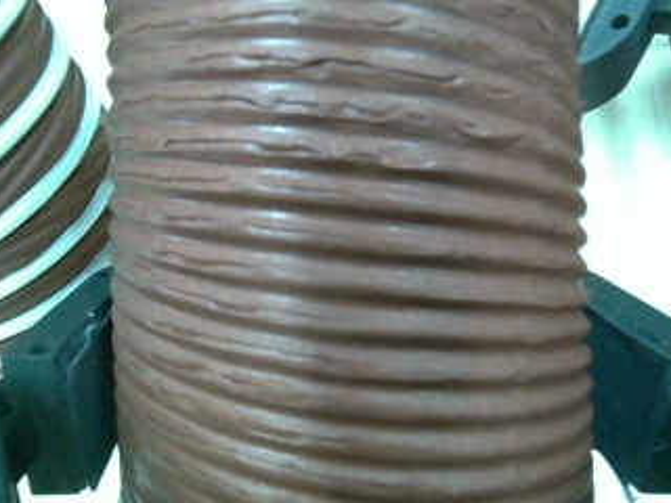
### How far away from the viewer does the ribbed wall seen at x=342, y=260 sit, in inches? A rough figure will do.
It's about 2 in away.

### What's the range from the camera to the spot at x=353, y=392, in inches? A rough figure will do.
Roughly 2 in.

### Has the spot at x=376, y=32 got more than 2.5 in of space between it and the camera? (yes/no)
no

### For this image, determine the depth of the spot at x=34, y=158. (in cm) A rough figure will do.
The depth is 10 cm.

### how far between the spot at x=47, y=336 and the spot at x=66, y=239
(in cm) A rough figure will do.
My estimate is 6 cm.

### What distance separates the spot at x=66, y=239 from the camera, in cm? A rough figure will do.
11 cm, roughly.

